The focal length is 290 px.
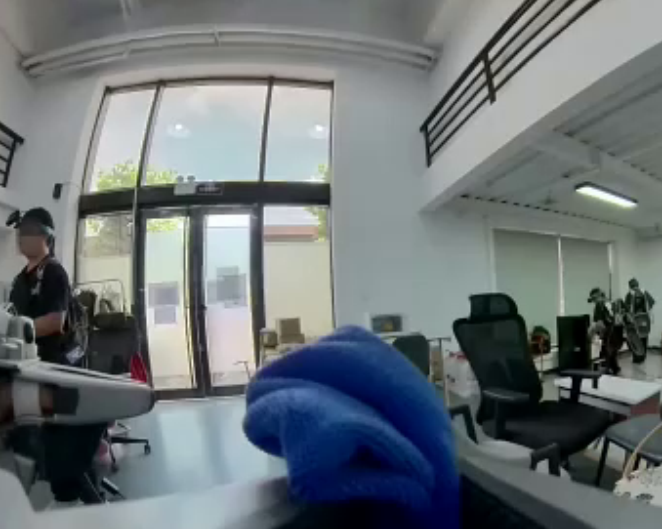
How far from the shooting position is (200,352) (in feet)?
12.19

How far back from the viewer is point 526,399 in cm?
86.6

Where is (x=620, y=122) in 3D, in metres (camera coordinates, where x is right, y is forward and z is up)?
(2.240, 1.636, 1.338)

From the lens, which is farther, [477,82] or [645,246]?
[645,246]

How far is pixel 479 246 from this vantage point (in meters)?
3.88

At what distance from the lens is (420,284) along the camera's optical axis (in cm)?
374.4

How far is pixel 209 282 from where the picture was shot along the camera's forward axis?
386.6cm

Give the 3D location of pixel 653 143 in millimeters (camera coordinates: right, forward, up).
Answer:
(2600, 1541, 1225)

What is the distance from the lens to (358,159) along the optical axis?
3.91m

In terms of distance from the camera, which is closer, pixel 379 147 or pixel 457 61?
pixel 457 61

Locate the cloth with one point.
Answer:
(364,447)

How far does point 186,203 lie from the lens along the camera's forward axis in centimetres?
392.5

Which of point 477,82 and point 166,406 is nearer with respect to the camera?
point 477,82

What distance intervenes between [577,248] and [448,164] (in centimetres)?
332.4

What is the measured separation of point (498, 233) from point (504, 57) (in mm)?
2553

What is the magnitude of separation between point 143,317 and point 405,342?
3340mm

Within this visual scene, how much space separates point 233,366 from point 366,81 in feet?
13.96

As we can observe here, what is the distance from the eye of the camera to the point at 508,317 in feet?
4.84
